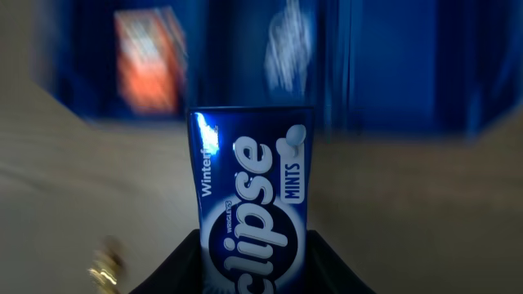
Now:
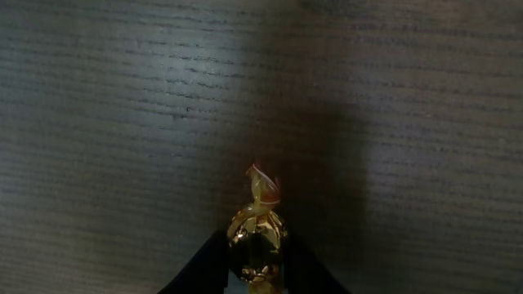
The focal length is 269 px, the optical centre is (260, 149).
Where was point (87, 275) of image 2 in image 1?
out of view
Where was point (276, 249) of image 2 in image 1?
on the gripper
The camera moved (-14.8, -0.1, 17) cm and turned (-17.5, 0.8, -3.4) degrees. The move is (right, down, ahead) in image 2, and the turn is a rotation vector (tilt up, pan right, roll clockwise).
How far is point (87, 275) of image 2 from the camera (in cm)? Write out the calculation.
In image 1: out of view, so can't triangulate
Estimated depth ≈ 10.4 cm
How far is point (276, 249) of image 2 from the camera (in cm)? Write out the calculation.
In image 1: it moves with the camera, so can't triangulate
Estimated depth ≈ 7.6 cm
